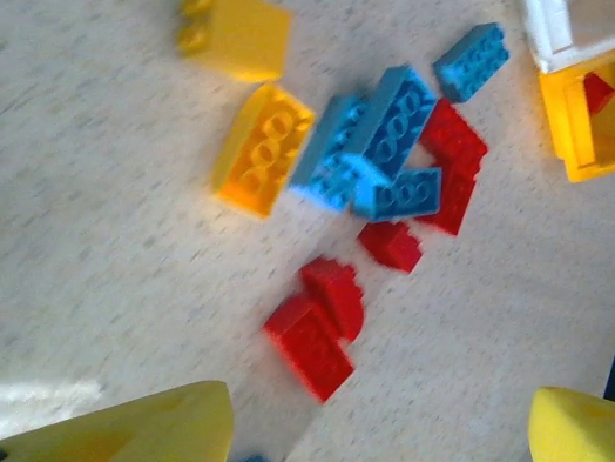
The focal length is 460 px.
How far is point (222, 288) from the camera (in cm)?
25.6
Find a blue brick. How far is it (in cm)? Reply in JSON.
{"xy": [465, 67], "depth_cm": 32.6}
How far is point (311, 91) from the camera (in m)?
0.270
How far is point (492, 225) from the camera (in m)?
0.421
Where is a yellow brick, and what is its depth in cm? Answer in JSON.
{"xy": [234, 32], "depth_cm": 20.2}
